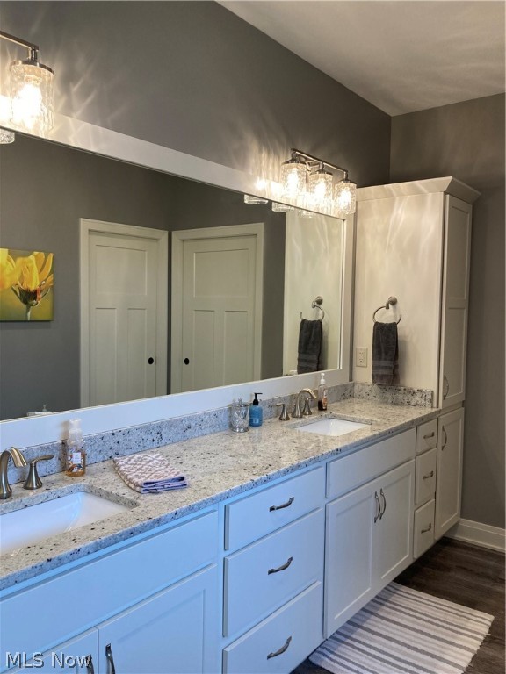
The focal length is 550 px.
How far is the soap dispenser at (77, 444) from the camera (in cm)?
179.9
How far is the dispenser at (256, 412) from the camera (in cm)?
257.6
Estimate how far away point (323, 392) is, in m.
2.98
